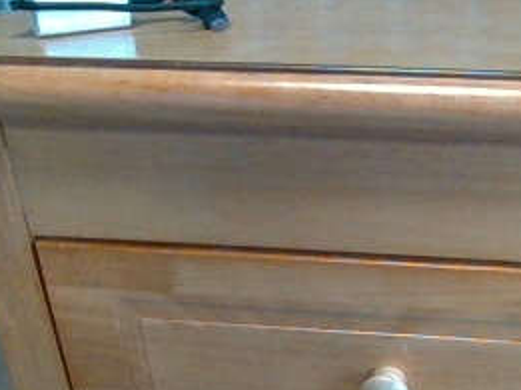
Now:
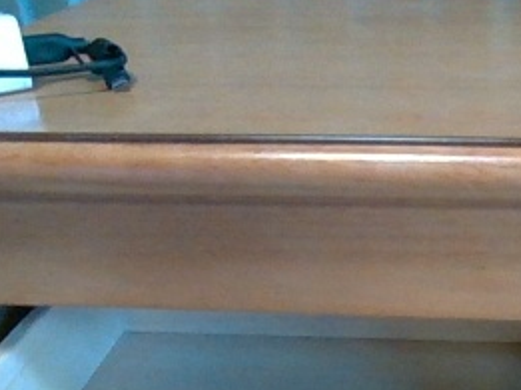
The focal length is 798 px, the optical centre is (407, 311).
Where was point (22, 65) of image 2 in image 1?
[124, 0]
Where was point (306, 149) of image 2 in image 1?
[415, 81]
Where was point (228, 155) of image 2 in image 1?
[337, 85]
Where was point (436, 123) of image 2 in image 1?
out of view
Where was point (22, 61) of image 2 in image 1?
out of view
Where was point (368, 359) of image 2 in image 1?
hidden
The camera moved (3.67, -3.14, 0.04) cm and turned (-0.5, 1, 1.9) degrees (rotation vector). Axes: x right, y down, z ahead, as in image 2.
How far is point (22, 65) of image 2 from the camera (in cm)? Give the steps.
Match in image 1: (124, 0)
Lens distortion: small
Corrected for the turn = (124, 0) rotated by (0.5, -1, -1.9) degrees = (97, 0)
Shift in x = 97 - 22 = 75 px
Pixels from centre = 97 - 407 = -310 px
Depth = (focal length * move right - pixels from centre * move ahead) / shift = (798 * 3.67 - (-310) * 0.04) / 75 = (2928.66 - (-12.4)) / 75 = 2941.06 / 75 = 39.2 cm
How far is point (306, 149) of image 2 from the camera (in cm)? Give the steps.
Match in image 1: (415, 81)
Lens distortion: small
Corrected for the turn = (415, 81) rotated by (0.5, -1, -1.9) degrees = (393, 74)
Shift in x = 393 - 306 = 87 px
Pixels from centre = 393 - 407 = -14 px
Depth = (focal length * move right - pixels from centre * move ahead) / shift = (798 * 3.67 - (-14) * 0.04) / 87 = (2928.66 - (-0.56)) / 87 = 2929.22 / 87 = 33.7 cm
